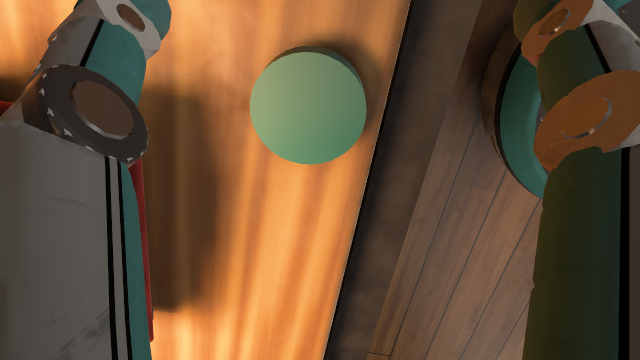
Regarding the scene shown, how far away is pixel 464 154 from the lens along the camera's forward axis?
119.3 centimetres

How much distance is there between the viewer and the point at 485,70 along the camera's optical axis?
1073 mm

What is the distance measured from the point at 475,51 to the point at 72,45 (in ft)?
3.696

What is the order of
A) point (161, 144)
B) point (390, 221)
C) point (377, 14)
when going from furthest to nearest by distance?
point (390, 221), point (161, 144), point (377, 14)

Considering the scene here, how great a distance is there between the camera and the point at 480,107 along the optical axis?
1.122 m

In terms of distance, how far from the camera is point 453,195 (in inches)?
49.69

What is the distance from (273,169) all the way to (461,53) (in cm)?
21.6

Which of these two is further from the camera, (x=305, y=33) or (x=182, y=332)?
(x=182, y=332)

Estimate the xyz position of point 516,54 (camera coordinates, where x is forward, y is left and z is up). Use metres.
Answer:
(0.877, -0.433, 0.276)

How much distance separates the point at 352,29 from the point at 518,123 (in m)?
0.704

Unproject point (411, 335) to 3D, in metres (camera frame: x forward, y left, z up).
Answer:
(1.574, -0.362, -0.615)

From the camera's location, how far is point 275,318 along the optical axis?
0.502 m

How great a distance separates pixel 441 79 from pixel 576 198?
0.373 metres

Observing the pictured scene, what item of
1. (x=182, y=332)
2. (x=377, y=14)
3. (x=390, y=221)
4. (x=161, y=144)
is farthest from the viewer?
(x=182, y=332)

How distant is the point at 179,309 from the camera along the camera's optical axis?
50.3 centimetres

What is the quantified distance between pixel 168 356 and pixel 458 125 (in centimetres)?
94.5

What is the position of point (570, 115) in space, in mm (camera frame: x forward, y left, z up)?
(61, -39, 10)

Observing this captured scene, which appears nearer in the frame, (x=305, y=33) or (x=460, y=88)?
(x=305, y=33)

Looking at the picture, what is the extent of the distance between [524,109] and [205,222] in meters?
0.750

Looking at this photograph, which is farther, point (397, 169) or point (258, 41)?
point (397, 169)

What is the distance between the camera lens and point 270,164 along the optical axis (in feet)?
1.306

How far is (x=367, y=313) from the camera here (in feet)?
1.835

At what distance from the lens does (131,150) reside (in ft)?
0.205
